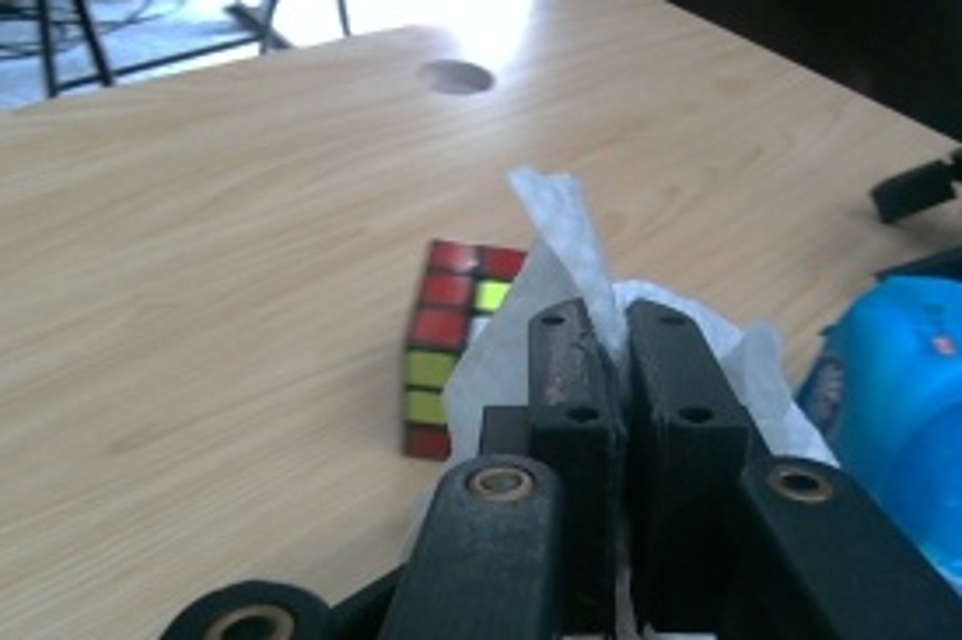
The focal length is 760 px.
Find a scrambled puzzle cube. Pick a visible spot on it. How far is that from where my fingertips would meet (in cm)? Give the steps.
Where the fingertips would meet: at (600, 390), depth ~ 11.4 cm
Scrambled puzzle cube: at (470, 274), depth ~ 26.0 cm
Forward = object depth - fingertip depth = 26.0 - 11.4 = 14.6 cm
Right of the fingertips ~ -3.2 cm
Down from the fingertips ~ -3.0 cm
Total distance = sqrt(forward**2 + right**2 + down**2) = sqrt(14.6**2 + (-3.2)**2 + (-3.0)**2) = 15.2 cm
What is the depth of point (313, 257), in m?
0.345
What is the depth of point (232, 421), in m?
0.273
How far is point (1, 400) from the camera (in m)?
0.267
